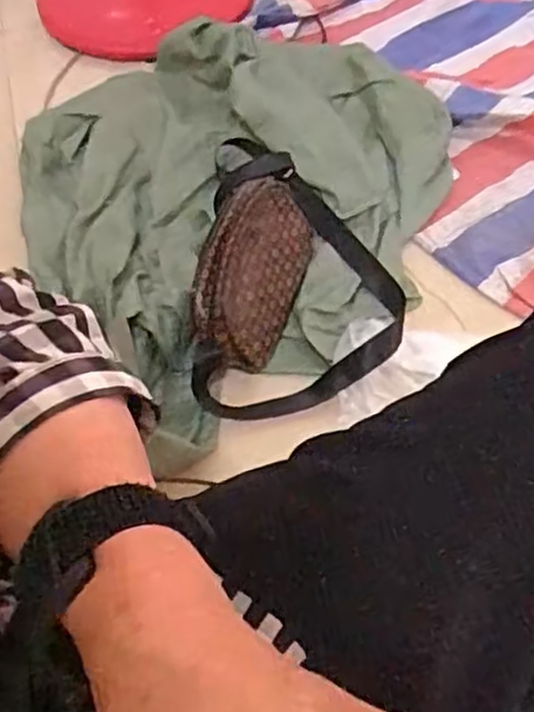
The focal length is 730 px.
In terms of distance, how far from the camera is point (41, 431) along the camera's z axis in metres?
0.25

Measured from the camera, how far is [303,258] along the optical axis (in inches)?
37.24

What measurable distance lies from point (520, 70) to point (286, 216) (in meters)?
0.57

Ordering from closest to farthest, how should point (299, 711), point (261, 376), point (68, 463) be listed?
point (299, 711), point (68, 463), point (261, 376)

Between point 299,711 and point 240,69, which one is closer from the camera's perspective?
point 299,711

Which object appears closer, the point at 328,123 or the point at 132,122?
the point at 328,123

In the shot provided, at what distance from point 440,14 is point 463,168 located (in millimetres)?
338

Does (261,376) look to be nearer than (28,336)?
No

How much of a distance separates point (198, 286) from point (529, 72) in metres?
0.73

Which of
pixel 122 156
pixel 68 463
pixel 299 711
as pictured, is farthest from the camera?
pixel 122 156

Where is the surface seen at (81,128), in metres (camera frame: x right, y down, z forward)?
(-0.308, -0.378, 1.181)

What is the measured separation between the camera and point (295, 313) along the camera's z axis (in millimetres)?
948

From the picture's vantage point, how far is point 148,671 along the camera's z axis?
0.17 metres

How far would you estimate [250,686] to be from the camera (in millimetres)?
157

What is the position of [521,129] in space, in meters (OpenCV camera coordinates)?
(0.389, -0.347, 1.081)

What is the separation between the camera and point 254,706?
6.01 inches

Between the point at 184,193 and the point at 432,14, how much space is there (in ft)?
1.87

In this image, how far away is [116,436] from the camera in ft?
0.86

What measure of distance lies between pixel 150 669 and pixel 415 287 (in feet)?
2.75

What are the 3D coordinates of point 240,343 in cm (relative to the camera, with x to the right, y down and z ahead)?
(-3.2, -1.6, 88.3)

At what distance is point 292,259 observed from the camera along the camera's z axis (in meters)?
0.92

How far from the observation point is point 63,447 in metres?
0.26

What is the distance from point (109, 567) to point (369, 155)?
95.2 cm
